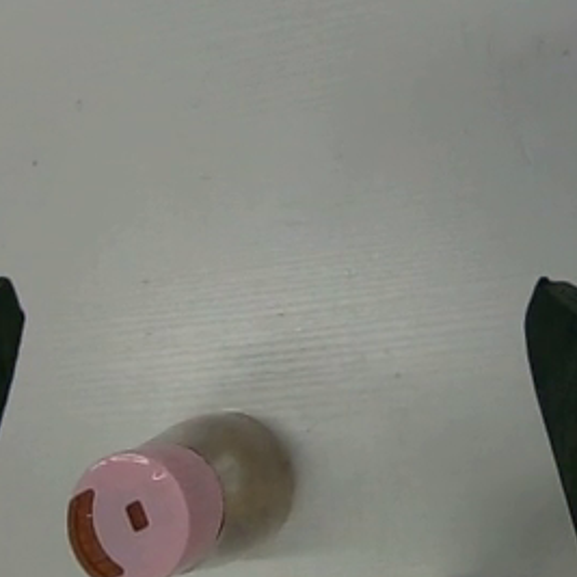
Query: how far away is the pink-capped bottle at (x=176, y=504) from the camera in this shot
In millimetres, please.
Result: 290 millimetres
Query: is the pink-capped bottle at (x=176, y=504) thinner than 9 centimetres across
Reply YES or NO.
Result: YES
